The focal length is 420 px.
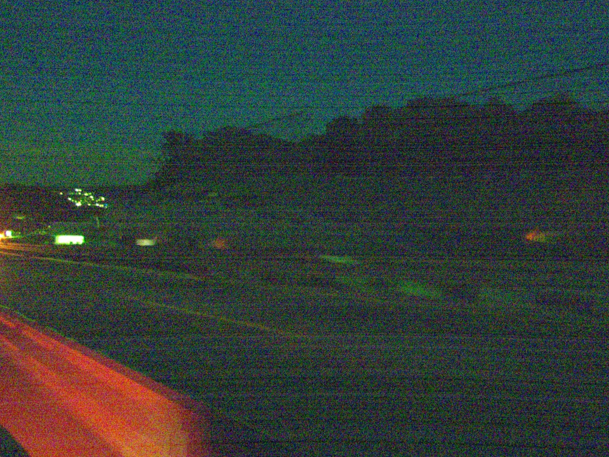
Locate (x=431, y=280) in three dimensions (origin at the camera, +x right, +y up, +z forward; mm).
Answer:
(2727, -1069, 8782)

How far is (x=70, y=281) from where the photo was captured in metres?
15.1

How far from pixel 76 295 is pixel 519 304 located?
10.6 m

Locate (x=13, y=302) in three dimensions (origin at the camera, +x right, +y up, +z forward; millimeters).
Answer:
(-6697, -1668, 10221)

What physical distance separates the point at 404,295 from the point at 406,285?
0.29m

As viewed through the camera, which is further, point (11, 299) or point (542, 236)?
point (542, 236)

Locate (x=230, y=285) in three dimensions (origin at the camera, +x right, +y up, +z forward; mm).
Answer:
(-2203, -1672, 12894)

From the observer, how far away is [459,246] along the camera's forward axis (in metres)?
58.8

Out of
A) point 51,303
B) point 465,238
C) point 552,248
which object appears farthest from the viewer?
point 465,238

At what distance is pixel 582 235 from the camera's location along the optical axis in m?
51.5

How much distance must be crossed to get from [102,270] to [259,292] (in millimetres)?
11922

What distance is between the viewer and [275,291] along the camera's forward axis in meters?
11.5

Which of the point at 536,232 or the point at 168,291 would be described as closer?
the point at 168,291

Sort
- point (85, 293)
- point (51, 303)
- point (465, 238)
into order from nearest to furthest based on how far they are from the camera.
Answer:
point (51, 303)
point (85, 293)
point (465, 238)

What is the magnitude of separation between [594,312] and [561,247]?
2074 inches

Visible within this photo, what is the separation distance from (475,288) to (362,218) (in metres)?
70.1

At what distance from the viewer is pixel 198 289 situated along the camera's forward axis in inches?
476

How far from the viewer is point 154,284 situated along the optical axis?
13.4 meters

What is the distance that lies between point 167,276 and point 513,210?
197 feet

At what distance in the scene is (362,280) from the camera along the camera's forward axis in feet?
37.0

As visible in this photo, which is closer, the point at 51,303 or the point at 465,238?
the point at 51,303

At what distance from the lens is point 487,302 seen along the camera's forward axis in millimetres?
8066

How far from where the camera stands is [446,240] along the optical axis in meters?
61.2
